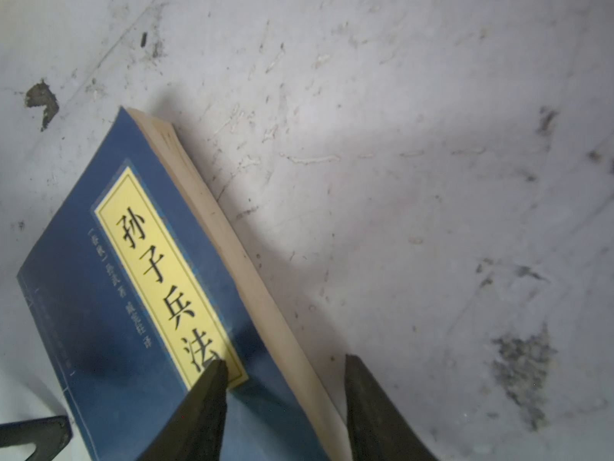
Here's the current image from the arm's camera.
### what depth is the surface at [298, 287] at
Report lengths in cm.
10.4

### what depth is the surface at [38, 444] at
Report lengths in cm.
13.3

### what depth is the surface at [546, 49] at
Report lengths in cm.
8.2

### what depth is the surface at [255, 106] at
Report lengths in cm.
10.5

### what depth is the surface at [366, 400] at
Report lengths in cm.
7.5

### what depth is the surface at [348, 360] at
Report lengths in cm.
9.3

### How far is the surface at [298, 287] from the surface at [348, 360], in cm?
3.0

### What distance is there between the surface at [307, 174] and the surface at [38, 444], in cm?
20.2

